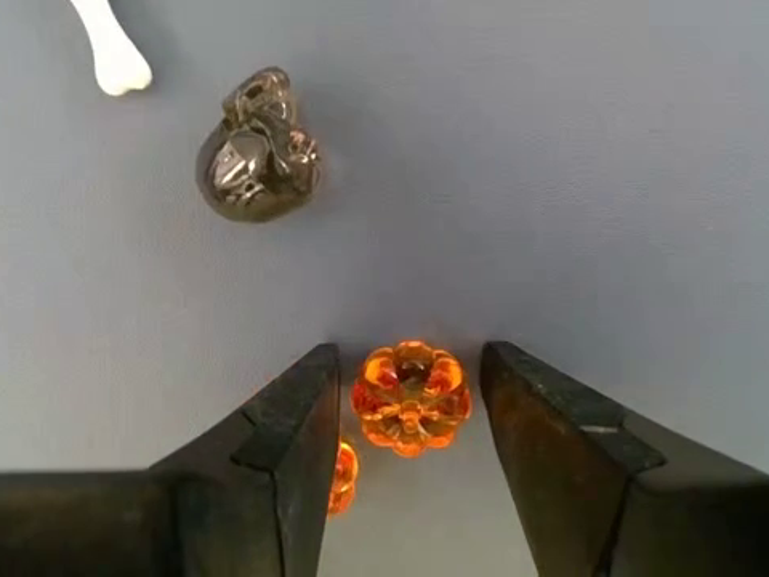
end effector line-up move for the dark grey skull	left 0.03 m, up 0.05 m
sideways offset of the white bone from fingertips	left 0.05 m
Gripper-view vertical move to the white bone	up
